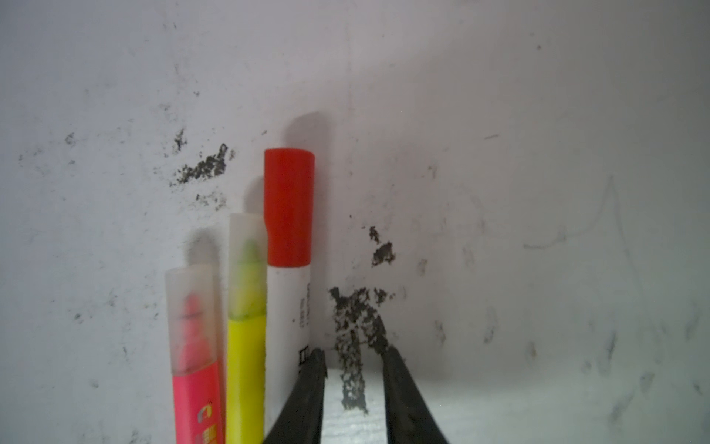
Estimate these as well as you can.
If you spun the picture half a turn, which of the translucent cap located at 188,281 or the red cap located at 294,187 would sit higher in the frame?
the translucent cap
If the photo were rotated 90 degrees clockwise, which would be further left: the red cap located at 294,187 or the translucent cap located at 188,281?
the translucent cap
